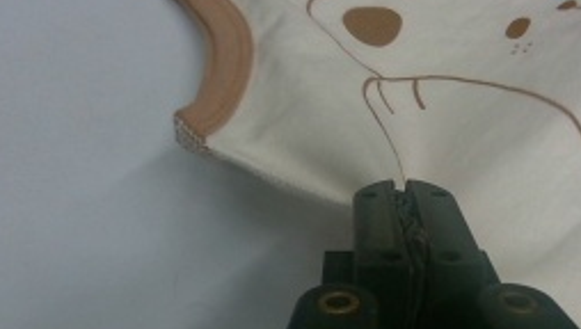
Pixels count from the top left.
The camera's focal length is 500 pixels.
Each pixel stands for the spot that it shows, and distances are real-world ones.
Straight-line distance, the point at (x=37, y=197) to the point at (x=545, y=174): 15 centimetres.
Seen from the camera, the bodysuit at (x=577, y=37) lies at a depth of 17 centimetres.
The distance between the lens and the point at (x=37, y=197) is 16 centimetres.
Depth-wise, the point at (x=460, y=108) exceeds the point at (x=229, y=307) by 3 centimetres.
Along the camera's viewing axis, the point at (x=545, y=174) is 14 centimetres out.
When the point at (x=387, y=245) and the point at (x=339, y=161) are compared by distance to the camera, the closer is the point at (x=387, y=245).
